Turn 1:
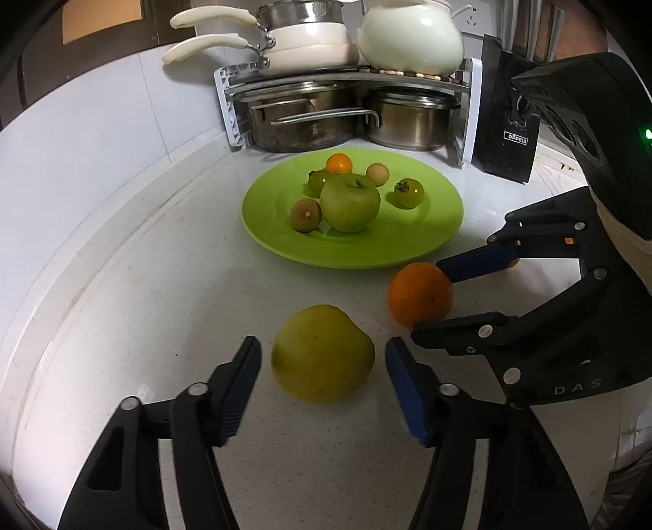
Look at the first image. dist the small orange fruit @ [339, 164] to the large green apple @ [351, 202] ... 10.4 cm.
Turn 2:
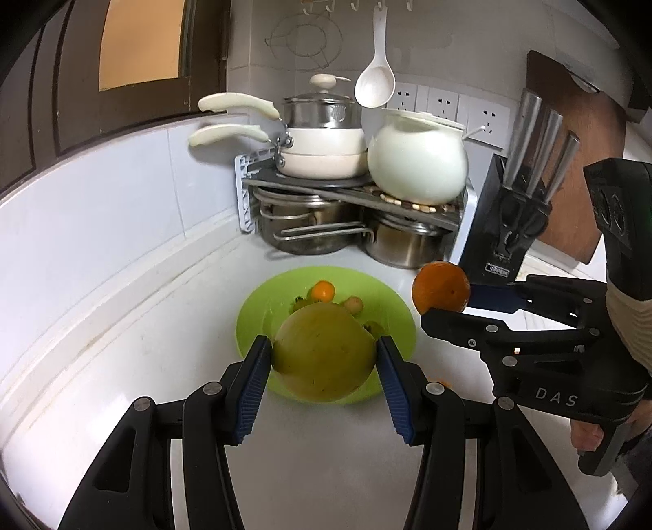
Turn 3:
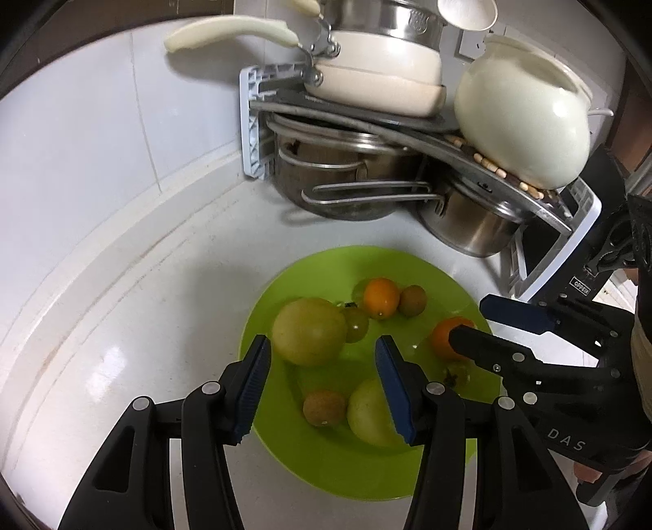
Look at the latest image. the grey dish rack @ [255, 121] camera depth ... 26.0 cm.
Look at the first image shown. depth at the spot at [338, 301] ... 17.3 cm.
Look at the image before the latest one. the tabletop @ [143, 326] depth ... 28.9 cm.
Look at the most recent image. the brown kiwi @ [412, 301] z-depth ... 20.5 cm.
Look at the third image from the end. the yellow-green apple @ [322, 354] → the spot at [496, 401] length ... 11.5 cm.
